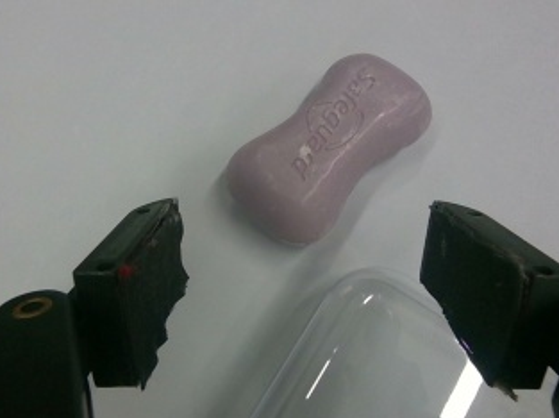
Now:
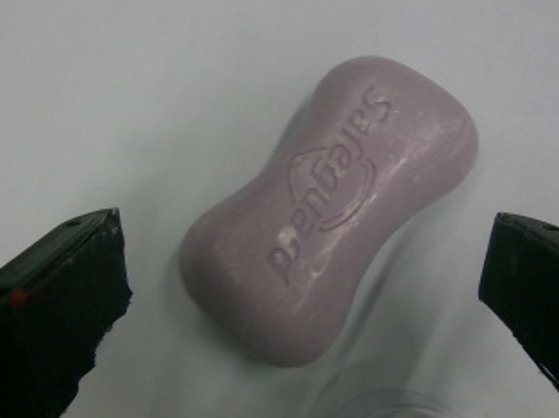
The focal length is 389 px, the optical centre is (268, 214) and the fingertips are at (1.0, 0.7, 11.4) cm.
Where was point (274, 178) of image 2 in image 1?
[298, 118]
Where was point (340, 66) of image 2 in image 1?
[345, 57]
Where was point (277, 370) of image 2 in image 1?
[293, 253]
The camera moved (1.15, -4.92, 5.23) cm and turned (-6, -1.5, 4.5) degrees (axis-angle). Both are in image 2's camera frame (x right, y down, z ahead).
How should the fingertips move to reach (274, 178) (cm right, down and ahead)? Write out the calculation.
In image 1: (298, 118)
Lens distortion: small
Without the rotation = (298, 118) rotated by (6, 1.5, -4.5) degrees = (300, 71)
Parallax in y = 71 - 178 = -107 px
Pixels from centre = 71 - 214 = -143 px
Depth = (focal length * move down - pixels from centre * move ahead) / parallax = (389 * (-4.92) - (-143) * 5.23) / (-107) = (-1913.88 - (-747.89)) / (-107) = -1165.99 / (-107) = 10.9 cm
Right of the camera = (x - centre x) * depth / focal length = (274 - 268) * 10.9 / 389 = 0.2 cm
Down from the camera = (y - centre y) * depth / focal length = (178 - 214) * 10.9 / 389 = -1.0 cm
Offset = (right, down, depth) - fingertips = (0.2, -1.0, 10.9) - (1.0, 0.7, 11.4) = (-0.8, -1.7, -0.5) cm
Between the fingers? no
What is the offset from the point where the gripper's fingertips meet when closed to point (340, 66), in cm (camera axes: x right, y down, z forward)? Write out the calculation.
In image 1: (345, 57)
Lens distortion: small
Without the rotation = (345, 57) rotated by (6, 1.5, -4.5) degrees = (345, 0)
Parallax in y = 0 - 66 = -66 px
Pixels from centre = 0 - 214 = -214 px
Depth = (focal length * move down - pixels from centre * move ahead) / parallax = (389 * (-4.92) - (-214) * 5.23) / (-66) = (-1913.88 - (-1119.22)) / (-66) = -794.66 / (-66) = 12.0 cm
Right of the camera = (x - centre x) * depth / focal length = (340 - 268) * 12.0 / 389 = 2.2 cm
Down from the camera = (y - centre y) * depth / focal length = (66 - 214) * 12.0 / 389 = -4.6 cm
Offset = (right, down, depth) - fingertips = (2.2, -4.6, 12.0) - (1.0, 0.7, 11.4) = (1.2, -5.3, 0.6) cm
Between the fingers? no
